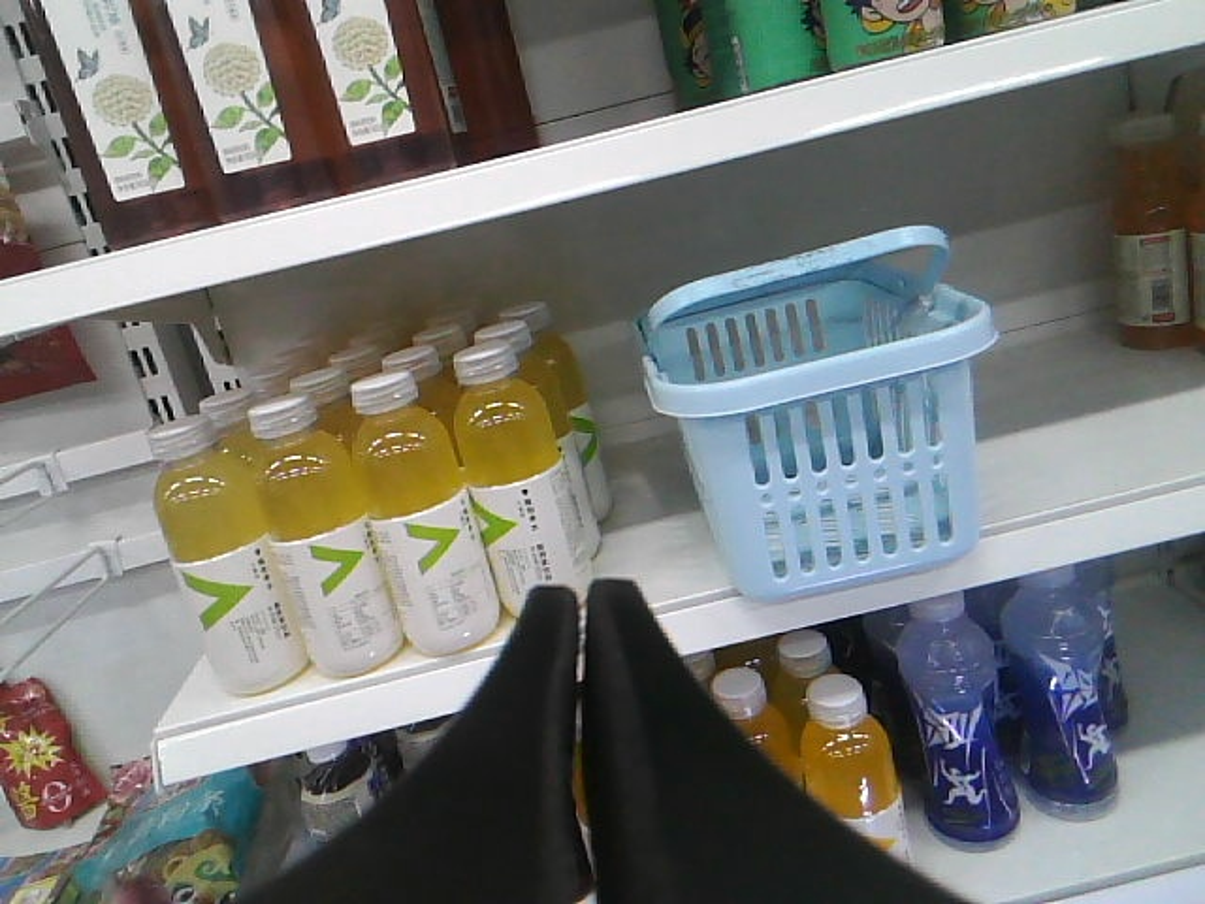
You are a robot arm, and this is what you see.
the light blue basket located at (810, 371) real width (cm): 16
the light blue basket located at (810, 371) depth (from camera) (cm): 50
